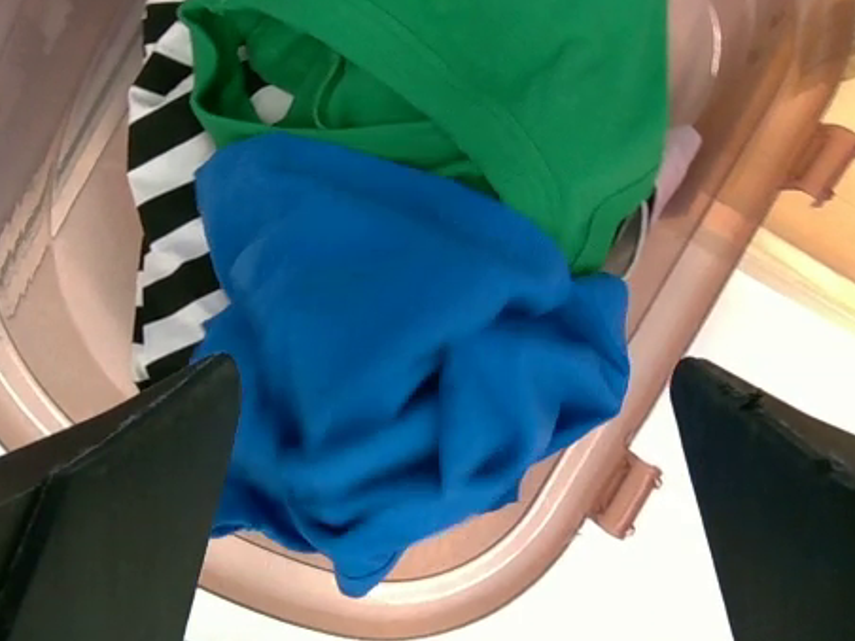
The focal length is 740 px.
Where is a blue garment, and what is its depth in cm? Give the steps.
Pixel: (417, 341)
Endpoints: (409, 544), (413, 171)
Span in the image = √((413 - 409)² + (544 - 171)²) = 373 px
Real span ≈ 14.6 cm
Distance = focal length · real span / span in the image = 740 · 14.6 / 373 = 29.0 cm
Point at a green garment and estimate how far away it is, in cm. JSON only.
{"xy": [458, 21], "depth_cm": 29.0}
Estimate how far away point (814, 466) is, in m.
0.090
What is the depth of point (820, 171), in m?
0.330
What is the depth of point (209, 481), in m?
0.128
